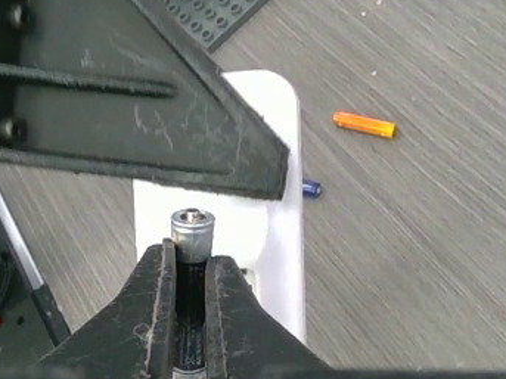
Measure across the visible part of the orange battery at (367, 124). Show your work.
True size ~ 4.4 cm
Edge pixels: (332, 116), (395, 132)
Apparent size = sqrt((395 - 332)**2 + (132 - 116)**2) = 65 px
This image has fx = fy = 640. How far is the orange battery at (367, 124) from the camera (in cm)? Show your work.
Distance from the camera = focal length * true size / apparent size = 640 * 4.4 / 65 = 43.3 cm
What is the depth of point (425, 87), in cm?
44.0
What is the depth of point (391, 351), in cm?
37.7
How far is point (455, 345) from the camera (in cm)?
36.5
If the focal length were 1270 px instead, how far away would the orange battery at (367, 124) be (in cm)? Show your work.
Distance from the camera = focal length * true size / apparent size = 1270 * 4.4 / 65 = 86.0 cm
